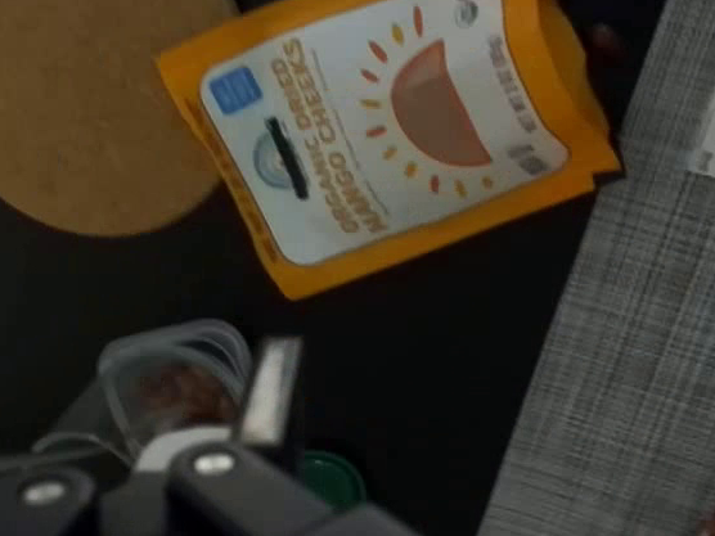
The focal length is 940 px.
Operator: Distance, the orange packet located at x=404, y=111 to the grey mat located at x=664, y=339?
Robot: roughly 17.5 cm
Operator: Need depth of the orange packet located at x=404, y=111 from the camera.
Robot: Looks like 41.8 cm.
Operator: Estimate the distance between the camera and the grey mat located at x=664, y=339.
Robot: It's 46.6 cm away.
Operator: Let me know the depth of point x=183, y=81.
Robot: Looks like 45.6 cm.
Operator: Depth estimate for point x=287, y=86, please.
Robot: Around 45.3 cm.
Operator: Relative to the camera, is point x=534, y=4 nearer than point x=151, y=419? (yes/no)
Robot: yes
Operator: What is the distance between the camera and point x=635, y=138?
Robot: The camera is 43.3 cm from point x=635, y=138.
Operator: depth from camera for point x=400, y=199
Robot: About 44.8 cm from the camera.
